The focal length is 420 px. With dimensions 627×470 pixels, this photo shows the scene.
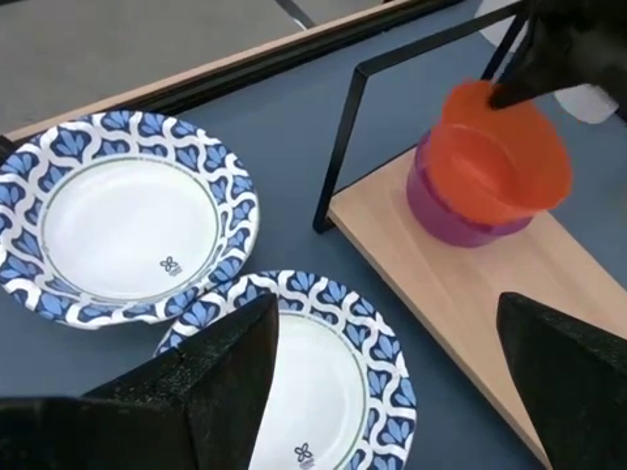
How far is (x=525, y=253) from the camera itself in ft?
1.29

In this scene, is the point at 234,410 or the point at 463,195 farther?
the point at 463,195

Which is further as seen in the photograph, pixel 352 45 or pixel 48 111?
pixel 48 111

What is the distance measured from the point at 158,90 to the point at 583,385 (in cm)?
44.6

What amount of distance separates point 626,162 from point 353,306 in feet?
1.63

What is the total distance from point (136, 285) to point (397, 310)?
0.22 m

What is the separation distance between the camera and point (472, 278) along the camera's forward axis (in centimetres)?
36.6

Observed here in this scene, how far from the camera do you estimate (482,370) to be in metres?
0.33

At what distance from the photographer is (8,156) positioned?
0.34 meters

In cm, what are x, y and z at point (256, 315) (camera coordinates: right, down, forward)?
(-1.2, 1.7, 9.2)

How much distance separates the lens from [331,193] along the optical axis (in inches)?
13.70

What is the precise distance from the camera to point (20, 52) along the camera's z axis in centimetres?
147.8

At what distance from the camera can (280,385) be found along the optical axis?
12.94 inches

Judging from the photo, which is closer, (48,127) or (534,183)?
(534,183)

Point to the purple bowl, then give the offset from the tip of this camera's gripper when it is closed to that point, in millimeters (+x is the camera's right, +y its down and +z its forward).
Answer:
[453,223], offset (97, -30, 233)

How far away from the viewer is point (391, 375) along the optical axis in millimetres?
320

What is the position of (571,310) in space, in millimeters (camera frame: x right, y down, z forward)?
(241, 70, 372)

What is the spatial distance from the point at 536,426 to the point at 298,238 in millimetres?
322
